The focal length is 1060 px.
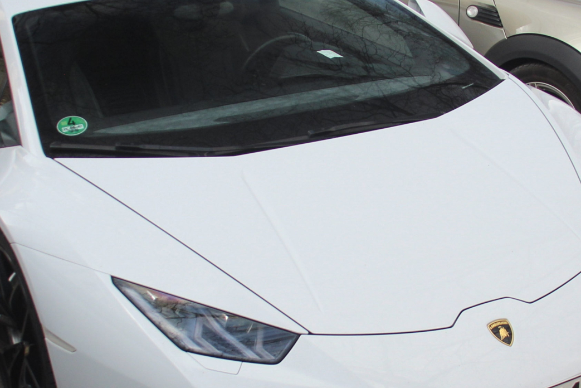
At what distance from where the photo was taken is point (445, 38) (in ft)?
13.4

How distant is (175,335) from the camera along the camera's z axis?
8.71 feet

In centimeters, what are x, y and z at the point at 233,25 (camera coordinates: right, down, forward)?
(-20, -59, 380)

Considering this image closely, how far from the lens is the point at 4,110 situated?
3.50 m

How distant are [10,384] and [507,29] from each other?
314cm

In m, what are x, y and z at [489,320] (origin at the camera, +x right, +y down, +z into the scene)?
(0.52, 0.33, 2.72)

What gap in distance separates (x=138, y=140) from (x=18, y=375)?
0.81 metres

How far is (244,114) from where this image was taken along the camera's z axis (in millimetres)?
3451

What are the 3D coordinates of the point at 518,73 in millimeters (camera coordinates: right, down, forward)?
(1162, -612, 5354)

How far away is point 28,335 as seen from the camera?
311 cm

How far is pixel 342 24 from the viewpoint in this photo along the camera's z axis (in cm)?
399

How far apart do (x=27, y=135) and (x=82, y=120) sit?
0.17 m

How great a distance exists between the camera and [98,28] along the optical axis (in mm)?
3663

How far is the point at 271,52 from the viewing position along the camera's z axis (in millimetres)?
3785

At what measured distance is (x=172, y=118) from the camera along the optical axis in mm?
3412

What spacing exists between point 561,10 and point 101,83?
263 cm

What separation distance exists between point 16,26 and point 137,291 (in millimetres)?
1317

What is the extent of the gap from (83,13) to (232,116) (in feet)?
2.26
